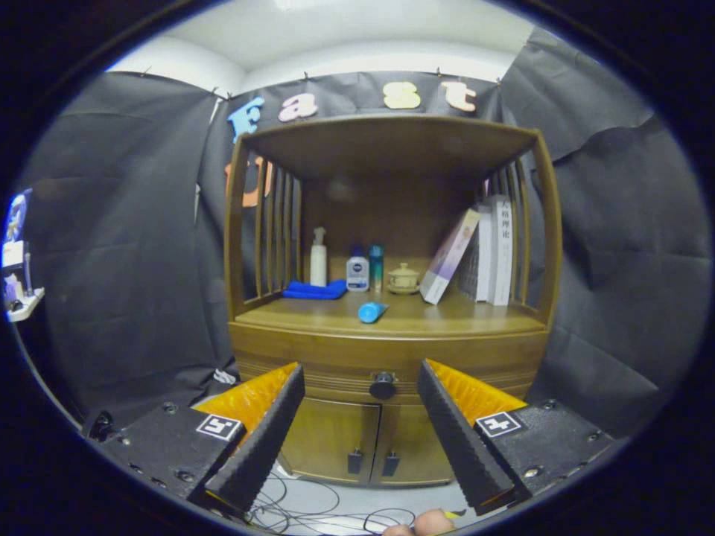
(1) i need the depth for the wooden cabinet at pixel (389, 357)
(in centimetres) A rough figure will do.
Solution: 32 cm, roughly.
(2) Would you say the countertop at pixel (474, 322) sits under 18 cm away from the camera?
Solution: no
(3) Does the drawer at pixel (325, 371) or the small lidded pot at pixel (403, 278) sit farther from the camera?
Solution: It's the small lidded pot.
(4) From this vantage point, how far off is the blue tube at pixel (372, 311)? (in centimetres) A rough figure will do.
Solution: Its depth is about 36 cm.
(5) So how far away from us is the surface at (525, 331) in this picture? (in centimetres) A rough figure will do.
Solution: 29 cm, roughly.
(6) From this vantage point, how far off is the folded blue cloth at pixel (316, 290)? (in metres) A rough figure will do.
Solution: 0.55 m or so.
